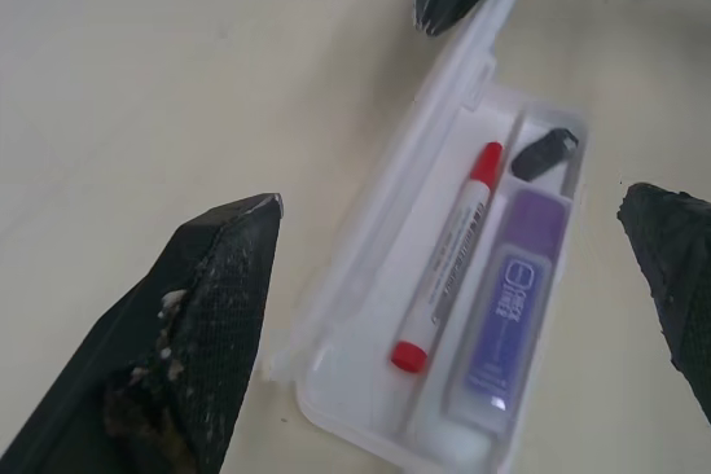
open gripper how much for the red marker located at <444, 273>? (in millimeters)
Looks like 17 mm.
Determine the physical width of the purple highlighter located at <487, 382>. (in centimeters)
About 2.8 cm across.
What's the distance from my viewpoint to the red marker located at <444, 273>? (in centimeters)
I'd estimate 23.9 cm.
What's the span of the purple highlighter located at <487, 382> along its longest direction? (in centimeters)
My estimate is 11.1 cm.
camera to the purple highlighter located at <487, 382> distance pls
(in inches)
About 7.9 in from the camera.
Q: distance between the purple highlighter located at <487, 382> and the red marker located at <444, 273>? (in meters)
Approximately 0.054 m.
